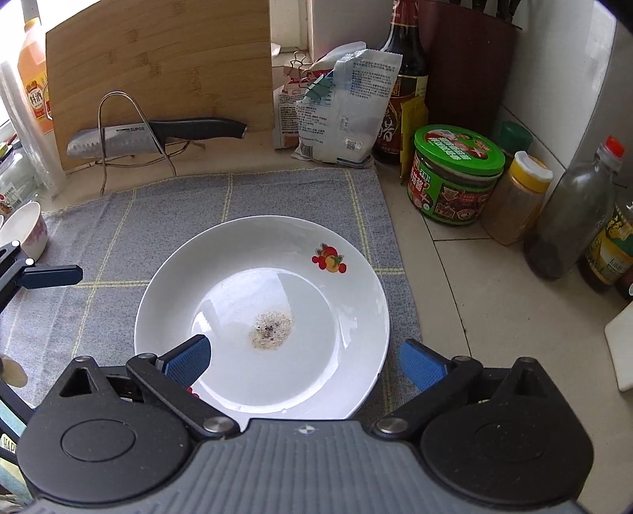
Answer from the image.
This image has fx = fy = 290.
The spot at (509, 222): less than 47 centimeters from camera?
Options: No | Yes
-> Yes
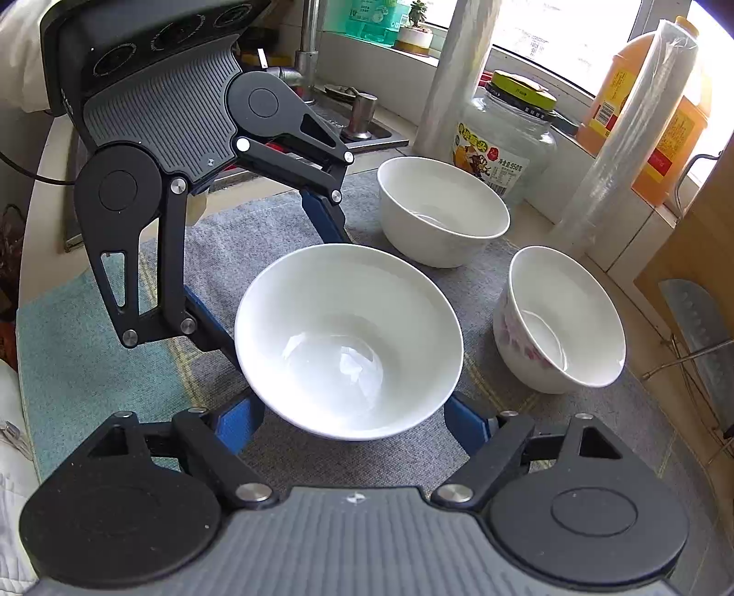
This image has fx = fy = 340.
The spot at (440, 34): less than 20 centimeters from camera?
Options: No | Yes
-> No
